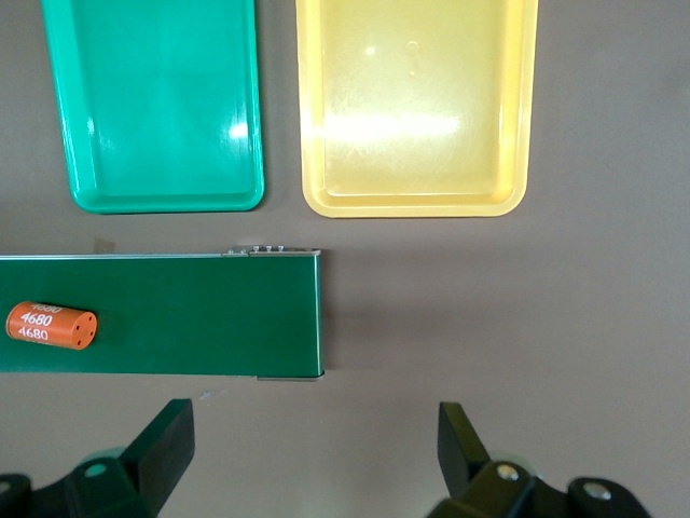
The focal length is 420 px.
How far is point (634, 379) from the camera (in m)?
0.550
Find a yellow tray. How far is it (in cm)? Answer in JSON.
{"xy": [415, 86], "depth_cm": 49.6}
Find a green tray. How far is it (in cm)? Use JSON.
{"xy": [156, 80], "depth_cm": 51.6}
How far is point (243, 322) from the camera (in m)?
0.499
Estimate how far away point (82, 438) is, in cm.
62.7
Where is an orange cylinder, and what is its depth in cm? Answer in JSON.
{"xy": [37, 323], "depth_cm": 48.7}
